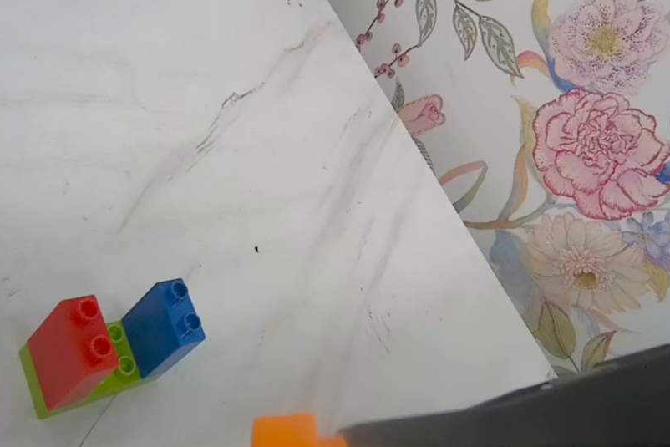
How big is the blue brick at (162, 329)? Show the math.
Physical size ≈ 3.5 cm
Edges: (147, 291), (176, 363)
Apparent size = √((176 − 147)² + (363 − 291)²) = 78 px
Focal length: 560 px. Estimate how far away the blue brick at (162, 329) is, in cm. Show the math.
Depth = focal length × physical size / apparent size = 560 × 3.5 / 78 = 25.1 cm
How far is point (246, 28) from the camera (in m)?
0.566
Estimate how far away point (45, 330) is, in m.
0.240
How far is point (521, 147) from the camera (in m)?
0.706
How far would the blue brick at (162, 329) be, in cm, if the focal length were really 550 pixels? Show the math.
Depth = focal length × physical size / apparent size = 550 × 3.5 / 78 = 24.7 cm
